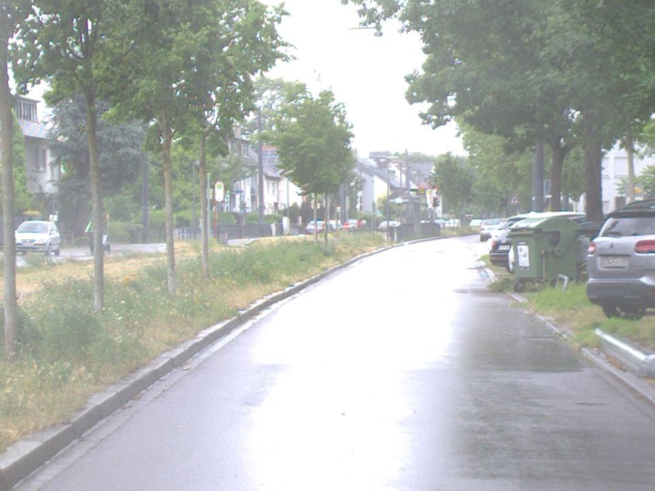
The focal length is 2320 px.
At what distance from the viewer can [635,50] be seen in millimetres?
39294

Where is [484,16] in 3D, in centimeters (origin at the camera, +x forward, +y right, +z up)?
(4434, 300, 436)

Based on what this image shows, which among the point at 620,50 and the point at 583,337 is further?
the point at 620,50

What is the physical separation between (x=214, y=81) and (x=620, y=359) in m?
10.9

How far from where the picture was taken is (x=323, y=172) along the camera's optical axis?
246 ft

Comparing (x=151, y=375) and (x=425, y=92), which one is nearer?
(x=151, y=375)

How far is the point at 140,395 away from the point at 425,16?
2763 centimetres

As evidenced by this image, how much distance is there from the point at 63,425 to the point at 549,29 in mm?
32694

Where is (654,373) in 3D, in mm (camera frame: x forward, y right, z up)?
(22092, 3118, -1217)

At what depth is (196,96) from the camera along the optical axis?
33.2m

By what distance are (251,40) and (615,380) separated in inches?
497

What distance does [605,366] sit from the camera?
23.3 meters

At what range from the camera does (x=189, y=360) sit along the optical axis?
72.5ft

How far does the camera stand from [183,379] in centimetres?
2030

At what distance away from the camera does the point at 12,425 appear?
46.8 ft

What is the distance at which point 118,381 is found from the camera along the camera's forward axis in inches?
739

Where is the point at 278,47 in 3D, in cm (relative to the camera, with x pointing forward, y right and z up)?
(3878, -82, 329)

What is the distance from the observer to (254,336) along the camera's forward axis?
27.1 m

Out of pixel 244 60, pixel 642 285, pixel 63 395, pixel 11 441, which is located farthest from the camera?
pixel 244 60

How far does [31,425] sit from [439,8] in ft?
102

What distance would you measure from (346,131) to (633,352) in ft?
164

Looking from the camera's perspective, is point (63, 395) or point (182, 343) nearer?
point (63, 395)

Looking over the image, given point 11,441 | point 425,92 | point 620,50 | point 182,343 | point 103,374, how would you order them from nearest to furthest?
point 11,441, point 103,374, point 182,343, point 620,50, point 425,92
